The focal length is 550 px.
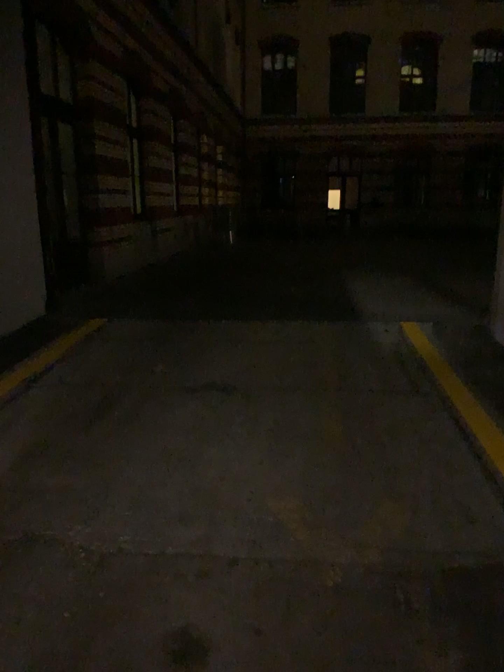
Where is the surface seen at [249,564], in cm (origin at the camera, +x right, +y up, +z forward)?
(-1, -94, 222)

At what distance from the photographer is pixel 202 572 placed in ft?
7.16

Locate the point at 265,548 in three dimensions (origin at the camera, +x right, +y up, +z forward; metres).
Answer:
(0.06, -0.92, 2.31)

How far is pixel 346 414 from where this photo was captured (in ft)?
11.6

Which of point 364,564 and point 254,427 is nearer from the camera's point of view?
point 364,564

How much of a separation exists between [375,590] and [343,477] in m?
0.78

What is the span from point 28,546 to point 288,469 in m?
1.28

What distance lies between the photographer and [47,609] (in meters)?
2.01

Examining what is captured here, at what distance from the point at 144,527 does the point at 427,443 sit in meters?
1.65

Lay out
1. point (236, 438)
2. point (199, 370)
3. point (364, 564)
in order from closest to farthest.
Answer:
1. point (364, 564)
2. point (236, 438)
3. point (199, 370)

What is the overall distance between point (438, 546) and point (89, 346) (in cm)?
345

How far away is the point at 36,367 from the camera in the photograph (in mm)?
4359

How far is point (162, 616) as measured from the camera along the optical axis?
1.97 meters

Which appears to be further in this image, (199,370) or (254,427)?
(199,370)

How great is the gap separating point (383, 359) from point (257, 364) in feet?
3.36

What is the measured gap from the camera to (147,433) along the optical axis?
332cm

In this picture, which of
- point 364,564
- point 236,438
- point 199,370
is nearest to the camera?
point 364,564

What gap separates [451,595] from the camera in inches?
80.4

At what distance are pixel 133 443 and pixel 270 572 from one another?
130 cm

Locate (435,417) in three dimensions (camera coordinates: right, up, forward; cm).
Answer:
(116, -56, 347)

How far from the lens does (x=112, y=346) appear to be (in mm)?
4852

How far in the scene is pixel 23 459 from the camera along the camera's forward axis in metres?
3.04
